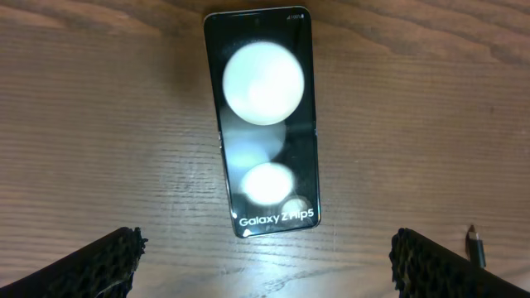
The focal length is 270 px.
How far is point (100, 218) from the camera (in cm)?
20.3
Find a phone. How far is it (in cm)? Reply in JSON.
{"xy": [258, 38], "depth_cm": 17.6}
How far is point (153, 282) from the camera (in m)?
0.221
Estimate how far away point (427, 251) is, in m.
0.077
